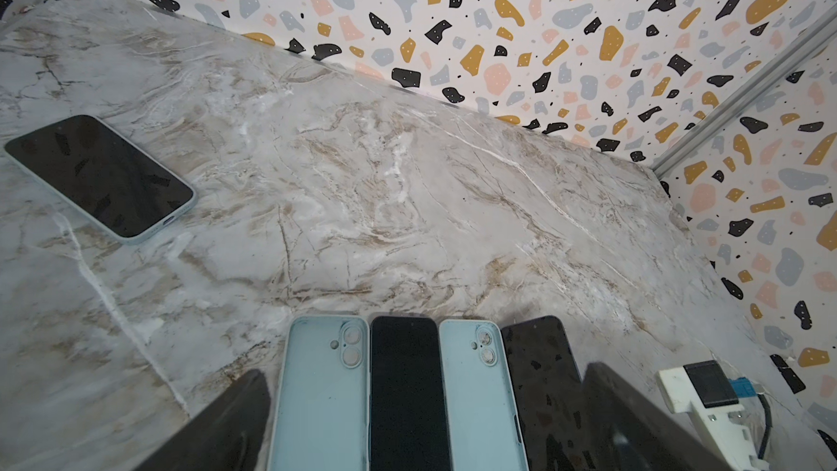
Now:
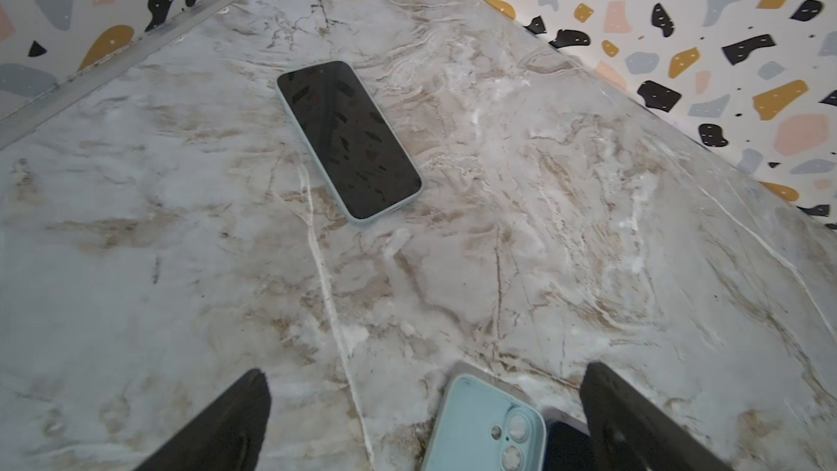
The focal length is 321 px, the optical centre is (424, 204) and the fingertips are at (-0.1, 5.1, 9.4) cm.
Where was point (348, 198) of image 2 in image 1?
[116, 226]
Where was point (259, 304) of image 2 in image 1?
[33, 339]
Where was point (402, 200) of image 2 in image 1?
[173, 211]
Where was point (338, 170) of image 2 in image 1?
[100, 207]
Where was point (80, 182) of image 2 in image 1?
out of view
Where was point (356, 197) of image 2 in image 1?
[126, 222]
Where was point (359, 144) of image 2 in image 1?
[117, 180]
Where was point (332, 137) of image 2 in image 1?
[85, 182]
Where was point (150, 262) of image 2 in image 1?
out of view
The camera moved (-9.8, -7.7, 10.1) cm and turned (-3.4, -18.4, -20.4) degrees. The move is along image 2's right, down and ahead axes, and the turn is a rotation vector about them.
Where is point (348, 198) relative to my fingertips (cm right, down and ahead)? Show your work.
Match in image 1: (116, 226)
Lens distortion: small
Without the rotation = (116, 226) rotated by (3.4, 18.4, 20.4) degrees = (281, 133)
Shift in x = 281 - 348 = -67 px
Pixels from centre = 281 - 424 = -143 px
Depth = (focal length · move right - pixels from centre · move ahead) / shift = (321 · (-9.8) - (-143) · 10.1) / (-67) = (-3145.8 - (-1444.3)) / (-67) = -1701.5 / (-67) = 25.4 cm
Right of the camera = (x - centre x) · depth / focal length = (348 - 424) · 25.4 / 321 = -6.0 cm
Down from the camera = (y - centre y) · depth / focal length = (198 - 204) · 25.4 / 321 = -0.5 cm
From the fingertips = (right, down, depth) - fingertips = (-6.0, -0.5, 25.4) - (-0.1, 5.1, 9.4) = (-5.9, -5.6, 16.0) cm
Is that point where the fingertips would close? no
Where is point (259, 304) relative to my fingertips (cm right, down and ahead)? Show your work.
Match in image 1: (33, 339)
Lens distortion: small
Without the rotation = (33, 339) rotated by (3.4, 18.4, 20.4) degrees = (211, 196)
Shift in y = 196 - 304 = -108 px
Pixels from centre = 196 - 204 = -8 px
Depth = (focal length · move down - pixels from centre · move ahead) / shift = (321 · (-7.7) - (-8) · 10.1) / (-108) = (-2471.7 - (-80.8)) / (-108) = -2390.9 / (-108) = 22.1 cm
Right of the camera ≈ -11.3 cm
Down from the camera ≈ 6.4 cm
From the fingertips = (right, down, depth) - fingertips = (-11.3, 6.4, 22.1) - (-0.1, 5.1, 9.4) = (-11.2, 1.3, 12.7) cm
Is that point where the fingertips would close? no
